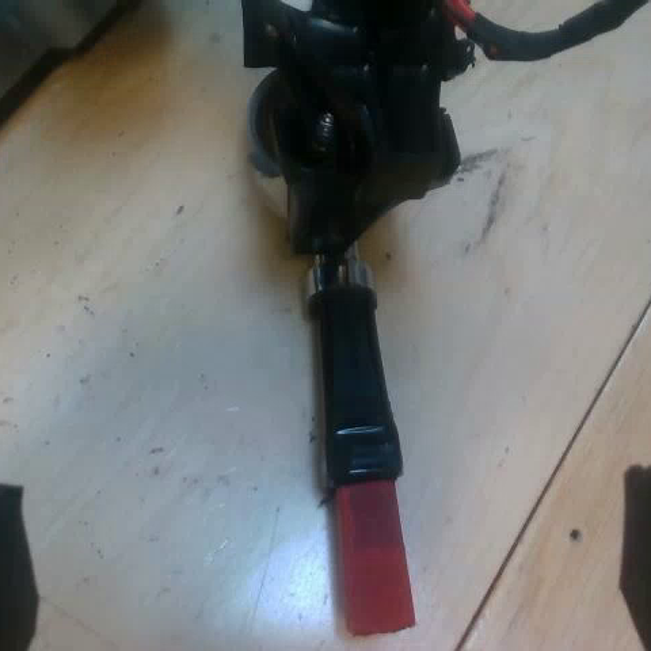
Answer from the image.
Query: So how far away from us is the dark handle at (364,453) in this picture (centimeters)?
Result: 27.2 centimeters
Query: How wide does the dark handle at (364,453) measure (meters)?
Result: 0.022 meters
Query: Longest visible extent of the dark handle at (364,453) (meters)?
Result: 0.071 meters
